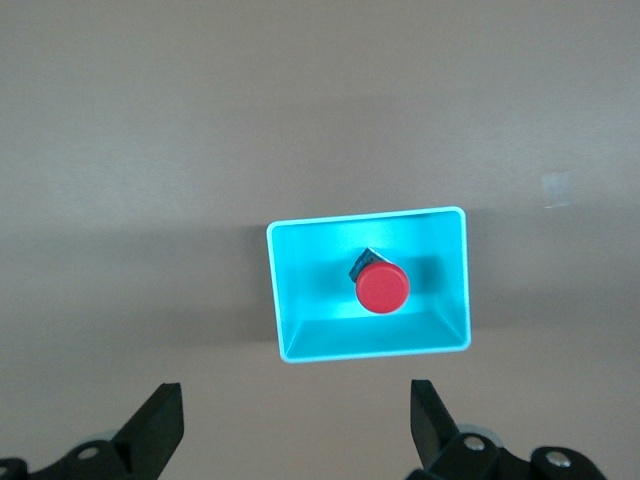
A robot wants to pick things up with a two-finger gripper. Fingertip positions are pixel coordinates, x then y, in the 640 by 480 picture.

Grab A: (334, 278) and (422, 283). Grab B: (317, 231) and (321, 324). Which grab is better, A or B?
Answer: A

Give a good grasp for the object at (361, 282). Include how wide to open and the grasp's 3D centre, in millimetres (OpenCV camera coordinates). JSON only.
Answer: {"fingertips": [[343, 294], [414, 265]], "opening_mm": 60, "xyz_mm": [43, 28, 301]}

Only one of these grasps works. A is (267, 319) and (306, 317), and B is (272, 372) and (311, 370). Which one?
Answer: A

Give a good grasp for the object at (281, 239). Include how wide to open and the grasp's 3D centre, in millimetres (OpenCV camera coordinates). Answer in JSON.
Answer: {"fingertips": [[396, 306], [399, 364]], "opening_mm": 51, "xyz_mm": [62, 76, 321]}

